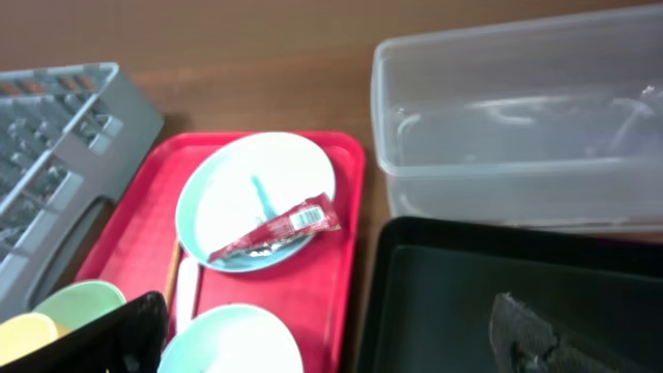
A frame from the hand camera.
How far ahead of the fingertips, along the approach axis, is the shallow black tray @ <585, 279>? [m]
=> 0.151
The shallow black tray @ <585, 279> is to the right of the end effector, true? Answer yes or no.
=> yes
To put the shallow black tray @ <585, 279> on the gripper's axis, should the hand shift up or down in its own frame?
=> down
